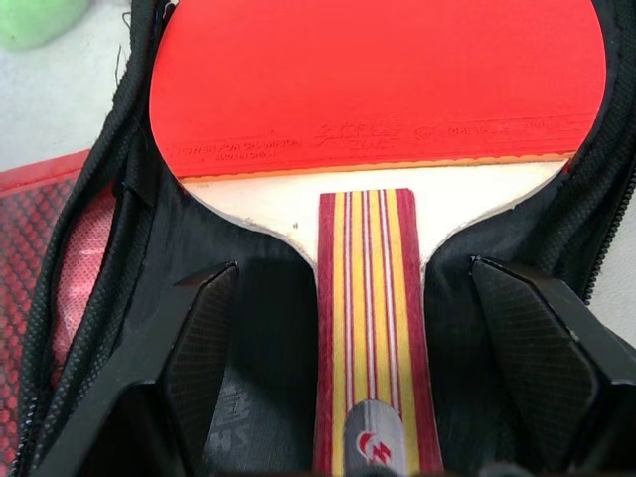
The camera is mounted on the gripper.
<question>Find the table tennis paddle. Give the pixel, then the depth in cm. It may not be in the frame, in which case answer skip.</question>
<answer>(377, 80), 12.0cm</answer>
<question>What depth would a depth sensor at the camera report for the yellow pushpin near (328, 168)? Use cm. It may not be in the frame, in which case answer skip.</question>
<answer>skip</answer>
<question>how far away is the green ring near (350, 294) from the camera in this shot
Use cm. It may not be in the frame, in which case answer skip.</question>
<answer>skip</answer>
<question>What depth would a depth sensor at the camera report for the surface at (51, 427)? Use cm.</question>
<answer>about 9.2cm</answer>
